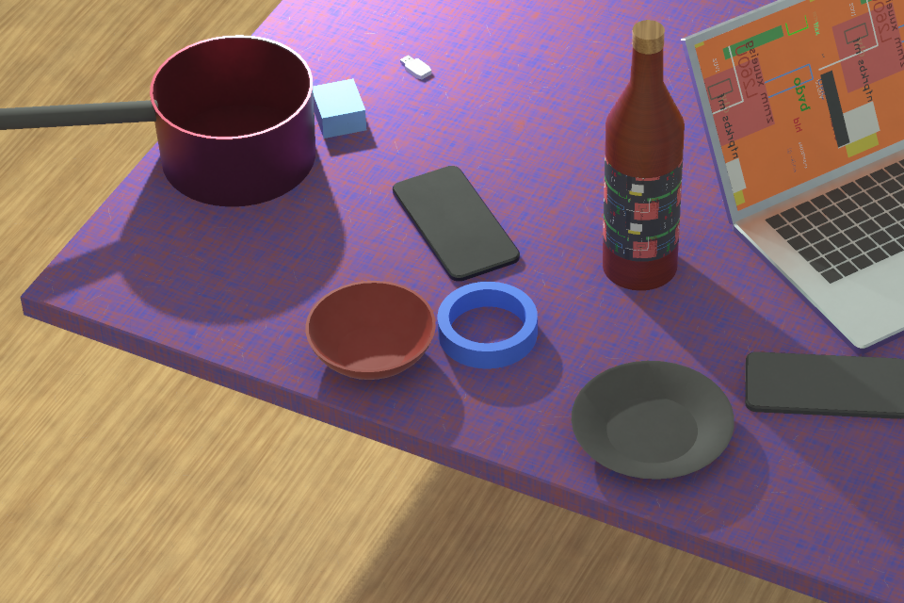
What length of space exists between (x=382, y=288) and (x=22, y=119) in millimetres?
414

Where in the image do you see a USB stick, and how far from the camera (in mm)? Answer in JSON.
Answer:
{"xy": [416, 67], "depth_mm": 2863}

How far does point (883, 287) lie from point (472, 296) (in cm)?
41.0

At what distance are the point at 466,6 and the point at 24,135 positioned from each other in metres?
1.24

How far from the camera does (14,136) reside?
399.2cm

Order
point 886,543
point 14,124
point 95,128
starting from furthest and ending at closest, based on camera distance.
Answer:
point 95,128 → point 14,124 → point 886,543

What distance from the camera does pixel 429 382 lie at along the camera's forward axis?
8.282 ft

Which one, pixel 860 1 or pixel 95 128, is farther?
pixel 95 128

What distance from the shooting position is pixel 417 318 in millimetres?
2559

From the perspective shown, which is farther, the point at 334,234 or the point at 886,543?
the point at 334,234

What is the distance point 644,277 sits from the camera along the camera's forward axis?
259.8cm

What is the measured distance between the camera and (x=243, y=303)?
8.563 ft

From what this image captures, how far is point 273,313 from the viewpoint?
8.528 feet

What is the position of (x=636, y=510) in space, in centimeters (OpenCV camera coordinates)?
(17.0, 19.3, 240.0)

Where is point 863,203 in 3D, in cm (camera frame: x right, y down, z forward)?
(42.4, -10.0, 267.6)

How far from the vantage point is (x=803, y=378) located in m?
2.51

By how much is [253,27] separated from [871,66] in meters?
1.66

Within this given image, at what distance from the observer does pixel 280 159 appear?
8.829 ft

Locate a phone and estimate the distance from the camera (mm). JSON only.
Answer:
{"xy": [456, 223], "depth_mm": 2676}
